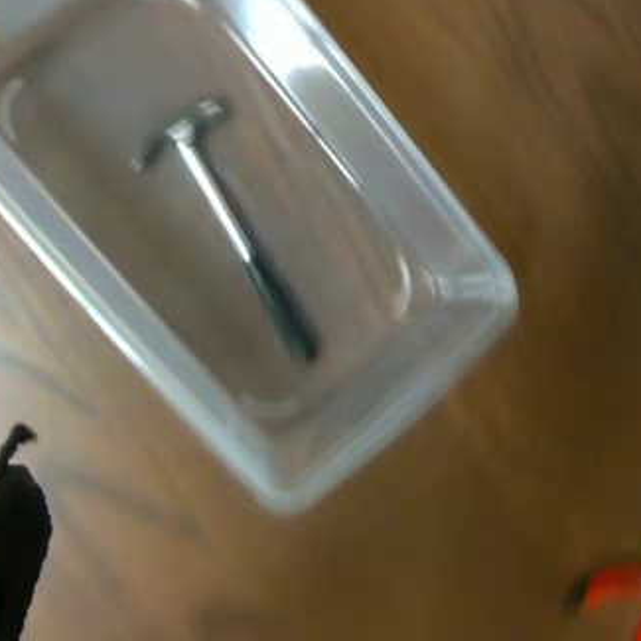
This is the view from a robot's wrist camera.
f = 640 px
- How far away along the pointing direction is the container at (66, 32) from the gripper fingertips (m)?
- 0.359 m.
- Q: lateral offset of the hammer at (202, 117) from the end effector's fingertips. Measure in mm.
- Left 98 mm.
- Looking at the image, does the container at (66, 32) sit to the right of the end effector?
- No.
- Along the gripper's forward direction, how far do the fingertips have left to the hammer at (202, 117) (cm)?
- 35.7 cm.
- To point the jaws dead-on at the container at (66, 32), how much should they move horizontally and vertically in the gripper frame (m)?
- Left 0.181 m; up 0.048 m.
